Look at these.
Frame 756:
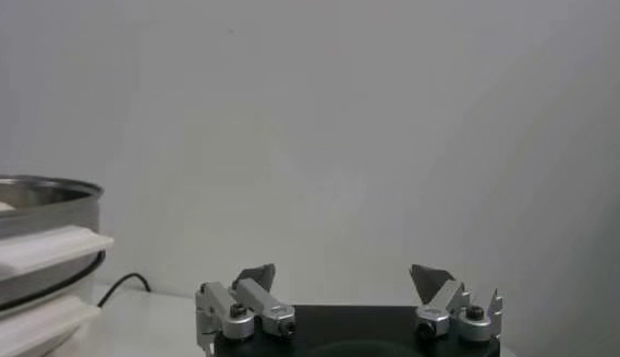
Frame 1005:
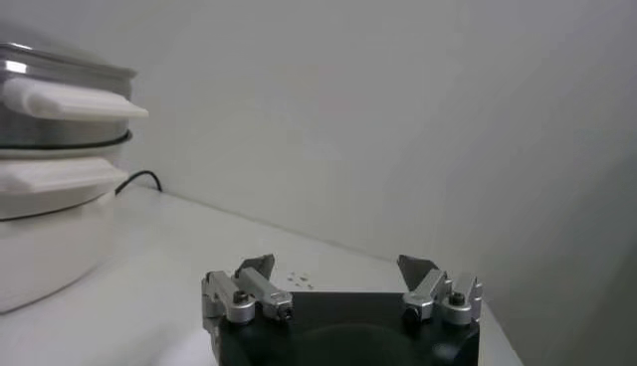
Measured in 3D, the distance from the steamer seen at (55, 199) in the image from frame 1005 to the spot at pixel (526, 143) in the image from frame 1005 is 619 millimetres.
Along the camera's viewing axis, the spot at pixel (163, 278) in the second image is 355 millimetres out.
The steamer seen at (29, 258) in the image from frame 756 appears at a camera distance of 250 millimetres.
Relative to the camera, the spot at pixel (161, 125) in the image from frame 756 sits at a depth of 663 millimetres.
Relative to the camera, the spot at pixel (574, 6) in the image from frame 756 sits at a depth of 501 millimetres.
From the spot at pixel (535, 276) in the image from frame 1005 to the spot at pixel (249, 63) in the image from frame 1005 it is 640 millimetres.
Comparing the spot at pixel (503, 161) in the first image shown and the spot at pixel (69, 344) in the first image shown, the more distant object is the spot at pixel (503, 161) in the first image shown.
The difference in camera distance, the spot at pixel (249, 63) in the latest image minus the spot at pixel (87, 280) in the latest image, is 265 millimetres.
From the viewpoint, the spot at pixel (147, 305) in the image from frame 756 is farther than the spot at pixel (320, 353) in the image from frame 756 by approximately 447 millimetres.
